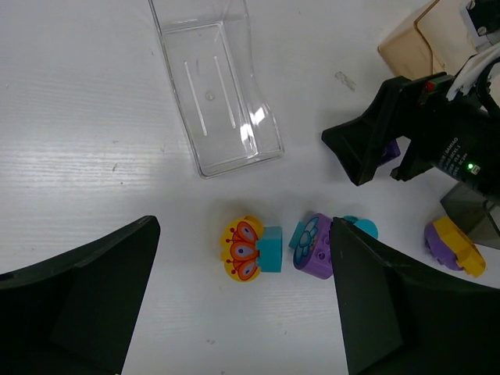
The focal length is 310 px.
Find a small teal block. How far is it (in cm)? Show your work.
Pixel: (269, 245)
Opposite edges: (257, 249), (282, 249)
Span in pixels = 282 - 257 = 25 px
Actual span: about 2.3 cm
Distance = focal length * actual span / span in pixels = 310 * 2.3 / 25 = 28.5 cm
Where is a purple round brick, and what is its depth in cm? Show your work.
Pixel: (309, 242)
Opposite edges: (310, 218), (311, 274)
Span in pixels = sqrt((311 - 310)^2 + (274 - 218)^2) = 56 px
Actual span: about 5.8 cm
Distance = focal length * actual span / span in pixels = 310 * 5.8 / 56 = 32.1 cm
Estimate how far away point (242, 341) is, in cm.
34.6
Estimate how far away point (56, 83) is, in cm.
28.5
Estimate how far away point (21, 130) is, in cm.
27.9
